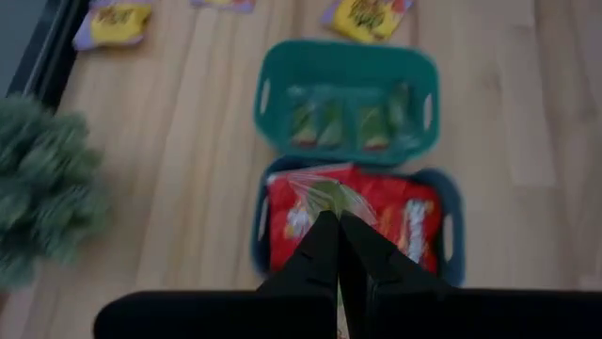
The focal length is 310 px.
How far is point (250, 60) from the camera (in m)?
0.34
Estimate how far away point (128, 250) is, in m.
0.28
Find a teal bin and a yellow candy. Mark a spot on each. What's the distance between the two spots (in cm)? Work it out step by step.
Teal bin: pixel (354, 73), depth: about 29.6 cm
Yellow candy: pixel (119, 18), depth: about 33.8 cm
Offset in the image plane: about 26.6 cm
Depth offset = 33.8 - 29.6 = 4.2 cm
Straight-line distance = sqrt(offset in the image plane^2 + depth offset^2) = sqrt(26.6^2 + 4.2^2) = 26.9 cm
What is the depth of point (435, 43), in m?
0.34
